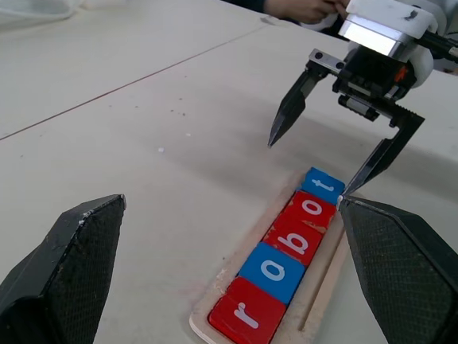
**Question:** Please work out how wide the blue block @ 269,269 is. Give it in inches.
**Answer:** approximately 1.2 inches

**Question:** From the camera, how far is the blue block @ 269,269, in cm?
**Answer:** approximately 18.2 centimetres

